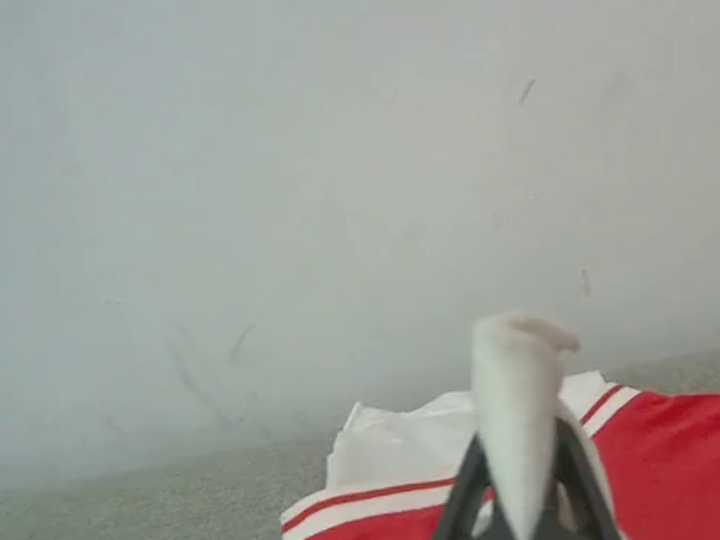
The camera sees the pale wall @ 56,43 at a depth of 41.6 centimetres.
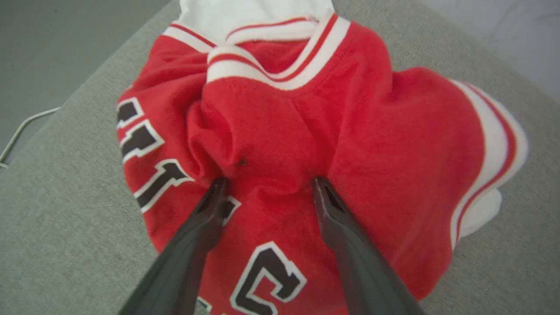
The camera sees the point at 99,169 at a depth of 16.6 centimetres.
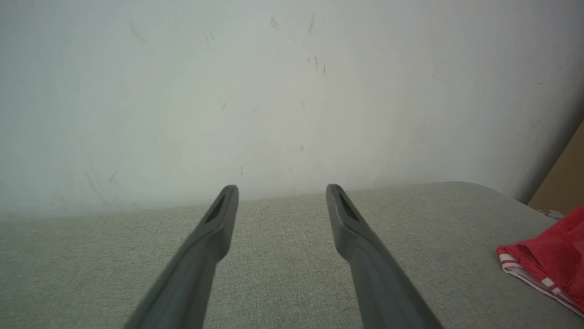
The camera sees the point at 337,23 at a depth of 38.5 centimetres.
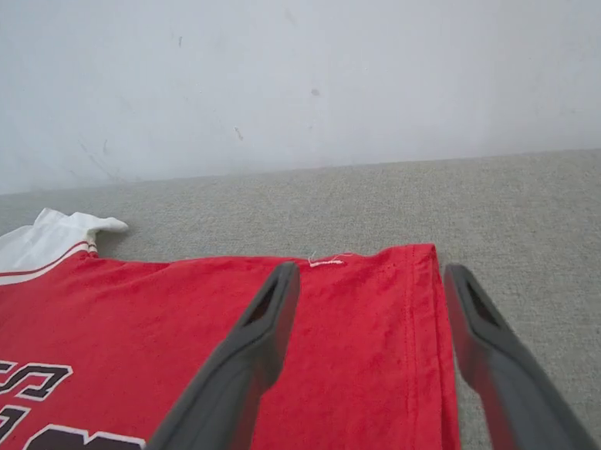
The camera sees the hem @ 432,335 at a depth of 20.8 centimetres.
